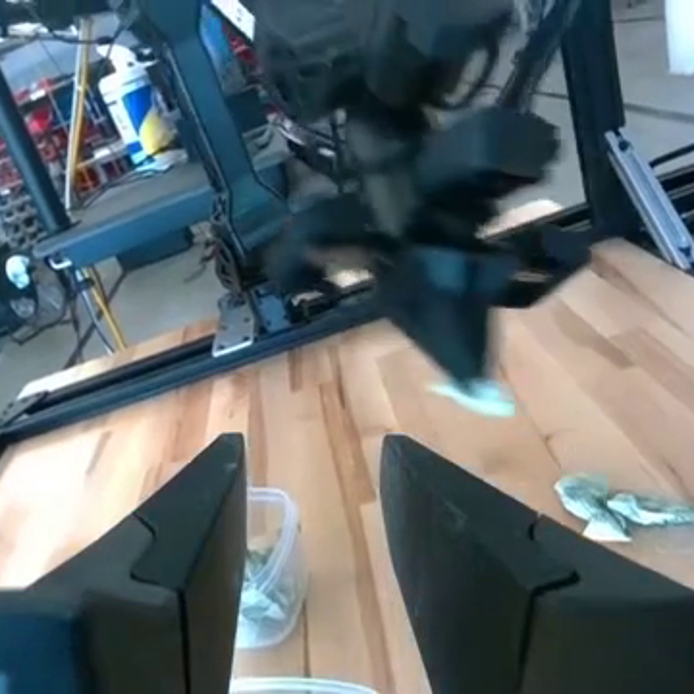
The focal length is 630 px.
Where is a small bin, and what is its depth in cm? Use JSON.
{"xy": [276, 571], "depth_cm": 33.9}
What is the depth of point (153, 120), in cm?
130.9
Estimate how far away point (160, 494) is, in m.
0.080
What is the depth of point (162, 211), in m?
0.959
